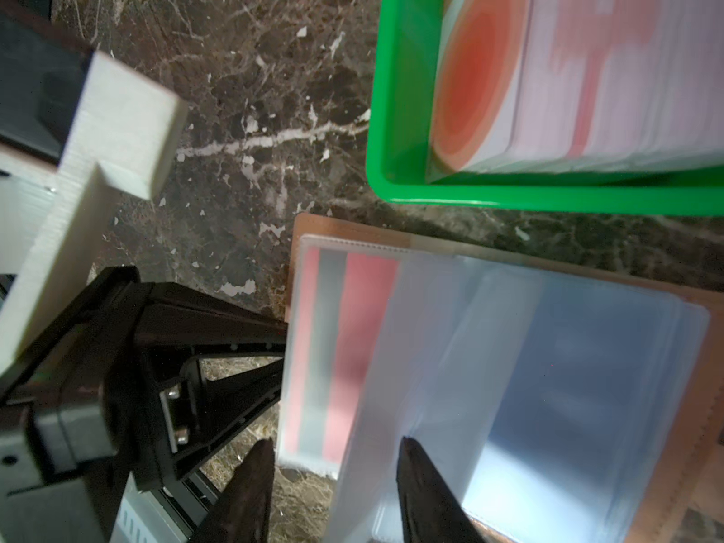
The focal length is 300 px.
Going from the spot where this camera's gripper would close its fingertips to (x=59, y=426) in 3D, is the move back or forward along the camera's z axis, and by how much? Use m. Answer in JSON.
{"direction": "back", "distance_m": 0.028}

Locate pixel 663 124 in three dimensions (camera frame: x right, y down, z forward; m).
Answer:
(0.062, -0.028, 0.071)

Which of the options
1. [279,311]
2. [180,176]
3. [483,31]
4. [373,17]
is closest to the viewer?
[483,31]

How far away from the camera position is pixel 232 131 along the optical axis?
181 millimetres

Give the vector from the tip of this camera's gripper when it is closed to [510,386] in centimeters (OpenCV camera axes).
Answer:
(6.3, -1.3, 2.5)

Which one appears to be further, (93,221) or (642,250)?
(642,250)

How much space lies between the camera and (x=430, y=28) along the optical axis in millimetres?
118

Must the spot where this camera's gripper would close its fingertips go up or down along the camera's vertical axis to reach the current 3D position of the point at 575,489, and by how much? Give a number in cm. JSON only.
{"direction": "down", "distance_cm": 1.9}

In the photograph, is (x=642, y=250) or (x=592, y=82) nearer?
(x=592, y=82)

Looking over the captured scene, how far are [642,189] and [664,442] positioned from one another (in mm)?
84

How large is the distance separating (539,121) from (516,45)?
0.060 ft

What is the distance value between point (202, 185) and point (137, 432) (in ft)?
0.48

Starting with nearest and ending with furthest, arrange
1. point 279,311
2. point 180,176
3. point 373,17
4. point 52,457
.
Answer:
1. point 52,457
2. point 373,17
3. point 279,311
4. point 180,176

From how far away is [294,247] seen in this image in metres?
0.17

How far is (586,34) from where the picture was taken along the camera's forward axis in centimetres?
7.4

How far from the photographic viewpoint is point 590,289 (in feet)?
0.37

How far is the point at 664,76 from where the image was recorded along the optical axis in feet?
0.23

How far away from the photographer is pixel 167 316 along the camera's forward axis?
0.11 meters

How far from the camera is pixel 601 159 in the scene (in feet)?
0.25

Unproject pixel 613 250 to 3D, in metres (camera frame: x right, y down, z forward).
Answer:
(0.084, -0.006, 0.112)

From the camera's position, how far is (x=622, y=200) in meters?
0.08

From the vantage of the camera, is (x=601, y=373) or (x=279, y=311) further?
(x=279, y=311)

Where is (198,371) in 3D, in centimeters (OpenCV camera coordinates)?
(-7.0, 4.0, 12.2)

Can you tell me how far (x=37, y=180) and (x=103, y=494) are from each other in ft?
0.27

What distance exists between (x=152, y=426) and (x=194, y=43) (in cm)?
21.2

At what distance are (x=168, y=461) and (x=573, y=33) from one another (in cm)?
16.8

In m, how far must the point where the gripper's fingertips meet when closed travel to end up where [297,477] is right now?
0.11
